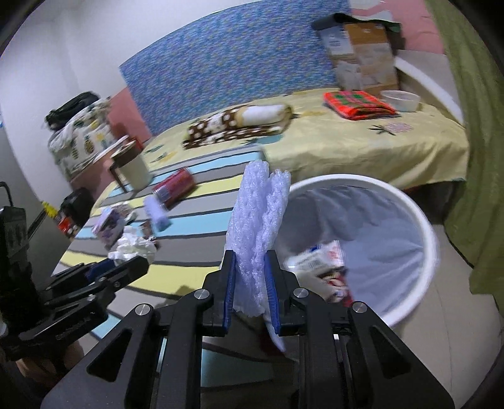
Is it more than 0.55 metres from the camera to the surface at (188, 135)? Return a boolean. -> true
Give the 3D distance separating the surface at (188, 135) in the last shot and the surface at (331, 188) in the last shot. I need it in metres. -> 0.767
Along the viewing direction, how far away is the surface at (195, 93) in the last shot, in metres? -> 1.284
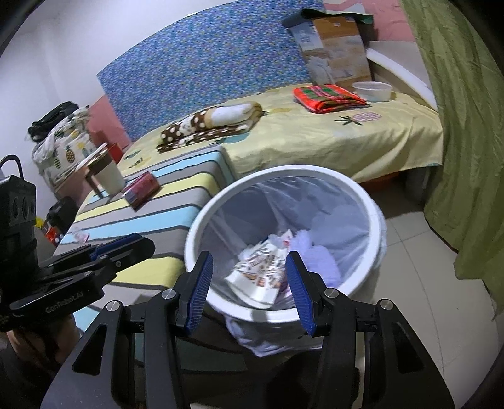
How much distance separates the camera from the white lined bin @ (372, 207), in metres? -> 0.190
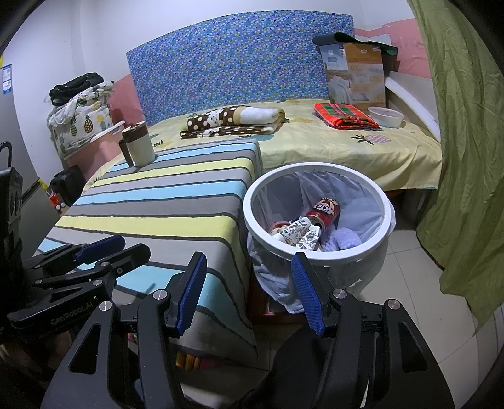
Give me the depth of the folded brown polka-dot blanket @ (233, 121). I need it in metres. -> 0.833
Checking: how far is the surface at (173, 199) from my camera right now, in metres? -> 0.363
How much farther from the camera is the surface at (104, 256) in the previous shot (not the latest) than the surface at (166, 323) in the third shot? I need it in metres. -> 0.051
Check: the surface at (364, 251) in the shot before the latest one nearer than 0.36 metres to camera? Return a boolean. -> true
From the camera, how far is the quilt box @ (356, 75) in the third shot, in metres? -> 0.817
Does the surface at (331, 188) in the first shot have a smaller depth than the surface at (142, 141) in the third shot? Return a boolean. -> true
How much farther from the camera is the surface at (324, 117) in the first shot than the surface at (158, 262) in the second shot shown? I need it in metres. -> 0.478
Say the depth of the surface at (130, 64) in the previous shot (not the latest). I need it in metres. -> 1.025
